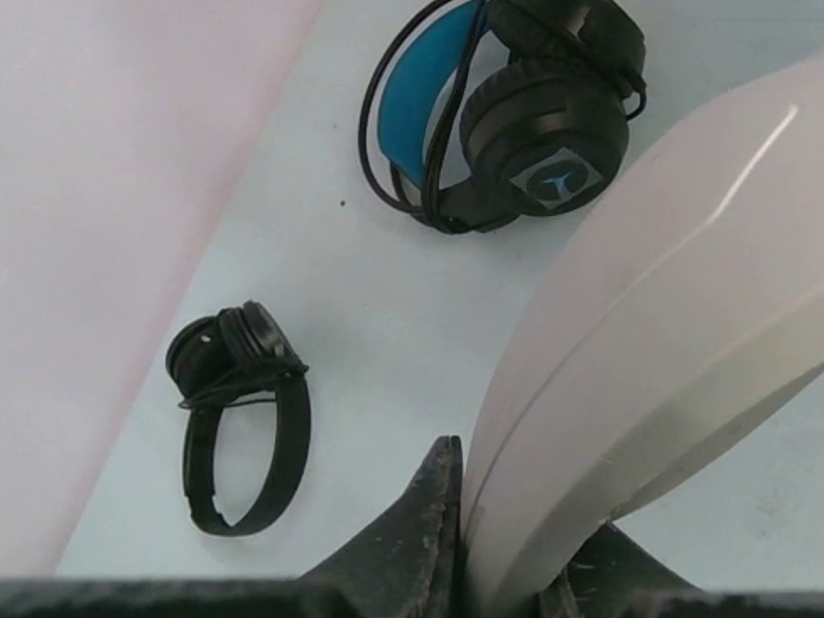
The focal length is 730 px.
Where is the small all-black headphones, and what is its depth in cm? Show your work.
Pixel: (233, 362)
Edge pixels: (228, 309), (259, 530)
Apparent size = √((259 − 228)² + (530 − 309)²) = 223 px
Physical size ≈ 16.3 cm
Depth = focal length × physical size / apparent size = 730 × 16.3 / 223 = 53.4 cm
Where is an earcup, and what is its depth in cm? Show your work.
Pixel: (542, 117)
Edge pixels: (461, 137), (627, 137)
Apparent size = 627 − 461 = 166 px
Physical size ≈ 9.7 cm
Depth = focal length × physical size / apparent size = 730 × 9.7 / 166 = 42.7 cm
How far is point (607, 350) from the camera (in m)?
0.08
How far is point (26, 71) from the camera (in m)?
0.51
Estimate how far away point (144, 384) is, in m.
0.68
